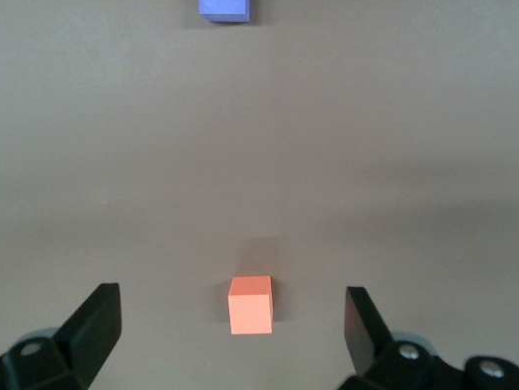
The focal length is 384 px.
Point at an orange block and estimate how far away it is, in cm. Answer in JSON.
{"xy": [249, 304], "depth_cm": 56.3}
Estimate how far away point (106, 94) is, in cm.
57.0
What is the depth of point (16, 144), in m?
0.59
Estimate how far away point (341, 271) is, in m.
0.60
